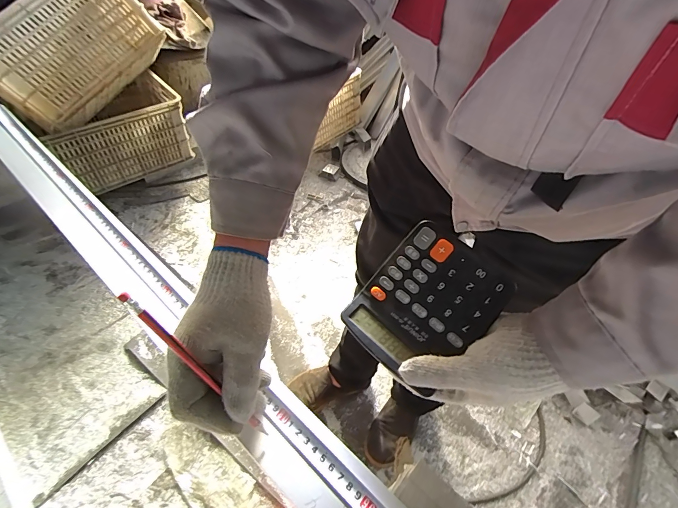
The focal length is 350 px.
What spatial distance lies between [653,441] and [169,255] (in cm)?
161.6

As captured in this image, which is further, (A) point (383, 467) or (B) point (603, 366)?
(A) point (383, 467)

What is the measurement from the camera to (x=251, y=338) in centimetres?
27.6

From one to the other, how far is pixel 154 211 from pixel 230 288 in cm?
132.5

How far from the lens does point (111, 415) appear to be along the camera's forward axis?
0.90 metres

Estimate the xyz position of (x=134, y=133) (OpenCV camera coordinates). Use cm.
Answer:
(-77.5, -45.5, 130.5)

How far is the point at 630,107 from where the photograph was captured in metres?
0.17

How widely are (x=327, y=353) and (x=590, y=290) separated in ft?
2.83

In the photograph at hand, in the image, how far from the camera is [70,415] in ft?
2.93

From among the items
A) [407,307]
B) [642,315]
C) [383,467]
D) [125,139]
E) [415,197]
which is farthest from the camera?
[125,139]

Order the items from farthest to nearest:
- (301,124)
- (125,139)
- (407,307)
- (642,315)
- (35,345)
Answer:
(125,139) > (35,345) > (407,307) > (301,124) > (642,315)

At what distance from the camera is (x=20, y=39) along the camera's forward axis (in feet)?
3.45

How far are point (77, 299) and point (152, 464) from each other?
621 mm

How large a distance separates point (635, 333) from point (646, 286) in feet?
0.11

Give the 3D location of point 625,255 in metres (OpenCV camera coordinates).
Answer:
(0.226, 0.001, 0.272)

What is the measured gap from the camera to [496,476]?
2.892 ft

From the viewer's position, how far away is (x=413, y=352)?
1.121 ft

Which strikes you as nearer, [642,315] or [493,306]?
[642,315]

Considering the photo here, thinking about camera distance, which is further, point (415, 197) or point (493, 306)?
point (415, 197)

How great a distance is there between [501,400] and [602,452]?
966mm

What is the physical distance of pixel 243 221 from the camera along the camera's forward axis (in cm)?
30.1

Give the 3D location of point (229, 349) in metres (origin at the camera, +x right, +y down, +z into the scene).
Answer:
(-0.086, 0.076, 0.273)

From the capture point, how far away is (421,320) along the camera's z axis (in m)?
0.35
